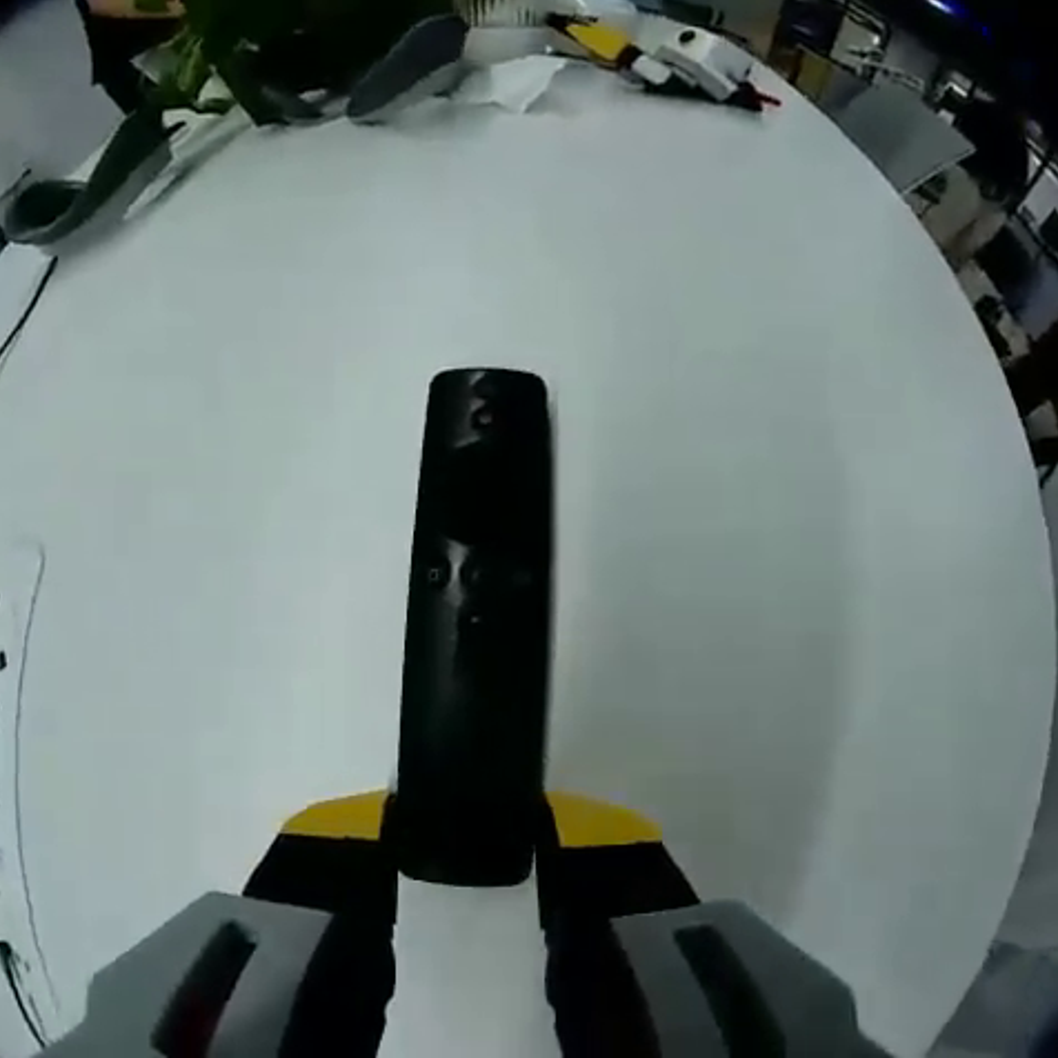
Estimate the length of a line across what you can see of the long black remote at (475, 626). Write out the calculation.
Actual size ~ 3.5 cm
Endpoints: (407, 620), (549, 634)
Size in pixels = sqrt((549 - 407)**2 + (634 - 620)**2) = 143 px
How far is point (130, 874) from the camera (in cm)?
11.8
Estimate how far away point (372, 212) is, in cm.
19.0
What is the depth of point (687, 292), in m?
0.166
